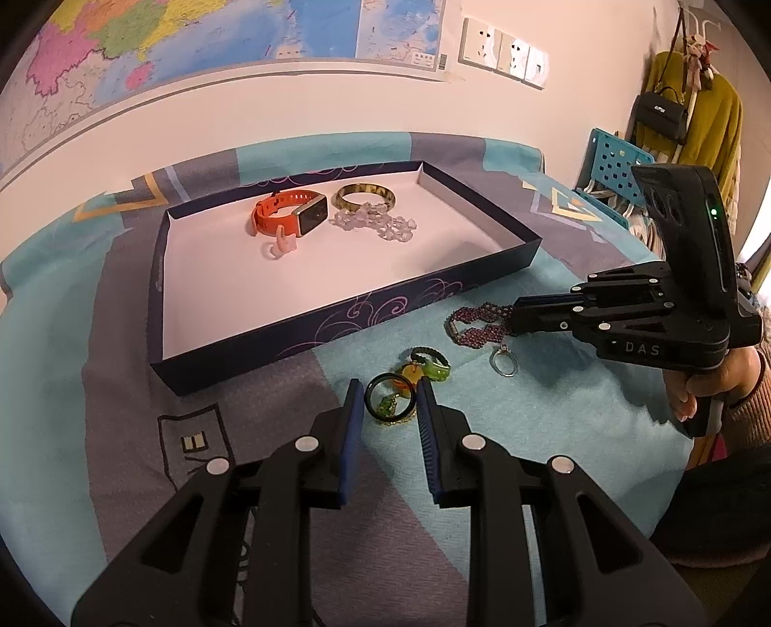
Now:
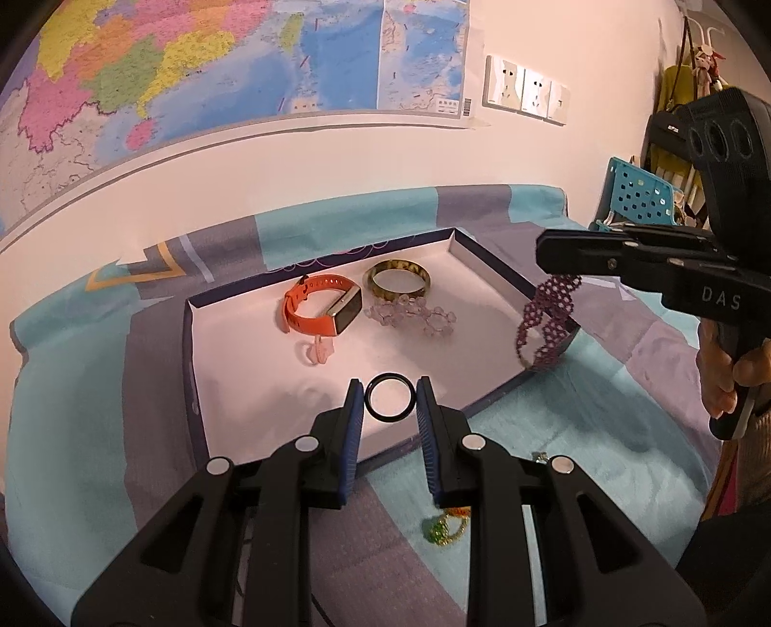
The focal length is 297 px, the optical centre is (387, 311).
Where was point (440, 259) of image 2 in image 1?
[408, 188]
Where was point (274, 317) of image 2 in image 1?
[245, 225]
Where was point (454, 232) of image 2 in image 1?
[423, 164]
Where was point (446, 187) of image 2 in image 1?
[421, 134]
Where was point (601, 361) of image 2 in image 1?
[566, 283]
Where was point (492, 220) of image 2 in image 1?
[465, 166]
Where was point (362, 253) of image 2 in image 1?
[331, 175]
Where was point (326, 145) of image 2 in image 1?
[306, 88]
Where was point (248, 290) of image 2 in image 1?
[223, 203]
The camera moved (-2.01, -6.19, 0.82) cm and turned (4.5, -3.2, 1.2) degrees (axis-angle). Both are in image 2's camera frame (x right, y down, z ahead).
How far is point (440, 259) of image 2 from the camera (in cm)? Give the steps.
Same point in image 1: (408, 188)
Lens distortion: too large to triangulate
Depth ≈ 33.7 cm
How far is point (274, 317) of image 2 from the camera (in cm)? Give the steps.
Same point in image 1: (245, 225)
Lens distortion: too large to triangulate
Depth ≈ 24.9 cm
